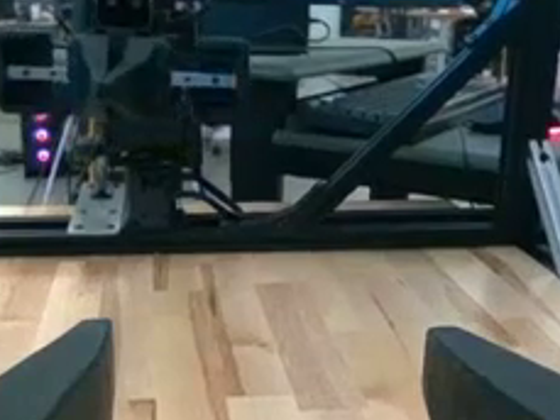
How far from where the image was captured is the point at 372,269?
0.530 metres

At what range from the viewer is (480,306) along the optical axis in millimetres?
488

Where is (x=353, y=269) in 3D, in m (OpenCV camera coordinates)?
(0.046, 0.039, 0.529)

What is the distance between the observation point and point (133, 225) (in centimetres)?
58.4

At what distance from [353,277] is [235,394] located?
0.506 feet

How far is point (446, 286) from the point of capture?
51.1 centimetres

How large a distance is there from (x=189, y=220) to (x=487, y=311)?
222 millimetres

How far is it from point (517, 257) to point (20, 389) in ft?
1.685

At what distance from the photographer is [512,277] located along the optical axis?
531 mm

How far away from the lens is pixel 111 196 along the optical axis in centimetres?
62.0

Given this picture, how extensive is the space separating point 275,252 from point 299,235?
0.118 ft

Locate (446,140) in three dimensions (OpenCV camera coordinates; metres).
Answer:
(0.160, -0.068, 0.795)

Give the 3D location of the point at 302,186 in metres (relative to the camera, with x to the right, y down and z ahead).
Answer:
(0.018, -0.021, 0.738)

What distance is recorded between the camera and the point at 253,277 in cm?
51.3

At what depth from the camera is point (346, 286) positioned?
19.89 inches

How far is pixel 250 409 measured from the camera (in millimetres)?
381
